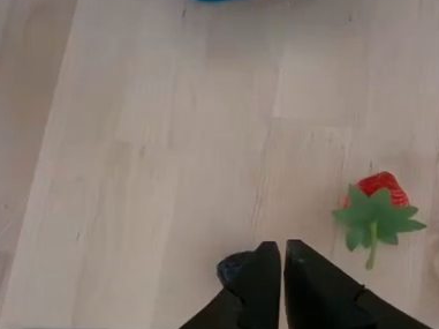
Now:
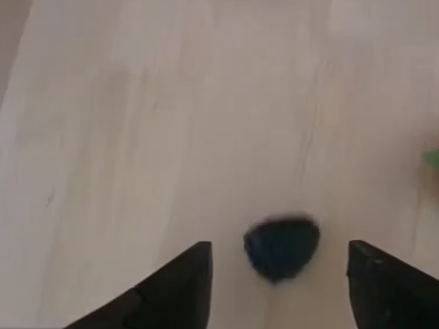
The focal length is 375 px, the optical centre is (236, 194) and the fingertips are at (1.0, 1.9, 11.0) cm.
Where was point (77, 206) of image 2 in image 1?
[98, 242]
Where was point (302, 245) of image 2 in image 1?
[256, 270]
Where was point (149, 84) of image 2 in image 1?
[147, 154]
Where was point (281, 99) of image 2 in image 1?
[241, 167]
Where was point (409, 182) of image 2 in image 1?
[327, 226]
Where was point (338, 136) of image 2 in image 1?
[279, 194]
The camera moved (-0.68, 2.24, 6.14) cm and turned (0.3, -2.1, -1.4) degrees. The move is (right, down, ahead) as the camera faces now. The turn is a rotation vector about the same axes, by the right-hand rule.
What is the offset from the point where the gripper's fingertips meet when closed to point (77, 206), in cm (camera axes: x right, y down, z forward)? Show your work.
Same point in image 1: (98, 242)
Lens distortion: small
Without the rotation = (98, 242) rotated by (-0.3, 2.1, 1.4) degrees = (112, 240)
Shift in x = 112 - 77 = 35 px
Pixels from centre = 112 - 236 = -124 px
Depth = (focal length · move right - pixels from centre · move ahead) / shift = (375 · (-0.68) - (-124) · 6.14) / 35 = (-255 - (-761.36)) / 35 = 506.36 / 35 = 14.5 cm
Right of the camera = (x - centre x) · depth / focal length = (77 - 236) · 14.5 / 375 = -6.1 cm
Down from the camera = (y - centre y) · depth / focal length = (206 - 194) · 14.5 / 375 = 0.5 cm
Offset = (right, down, depth) - fingertips = (-6.1, 0.5, 14.5) - (1.0, 1.9, 11.0) = (-7.1, -1.4, 3.5) cm
Between the fingers? no
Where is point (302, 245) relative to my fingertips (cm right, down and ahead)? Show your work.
Same point in image 1: (256, 270)
Lens distortion: small
Without the rotation = (256, 270) rotated by (-0.3, 2.1, 1.4) degrees = (268, 273)
Shift in x = 268 - 302 = -34 px
Pixels from centre = 268 - 236 = 32 px
Depth = (focal length · move right - pixels from centre · move ahead) / shift = (375 · (-0.68) - 32 · 6.14) / (-34) = (-255 - 196.48) / (-34) = -451.48 / (-34) = 13.3 cm
Right of the camera = (x - centre x) · depth / focal length = (302 - 236) · 13.3 / 375 = 2.3 cm
Down from the camera = (y - centre y) · depth / focal length = (245 - 194) · 13.3 / 375 = 1.8 cm
Offset = (right, down, depth) - fingertips = (2.3, 1.8, 13.3) - (1.0, 1.9, 11.0) = (1.3, -0.1, 2.3) cm
Between the fingers? no
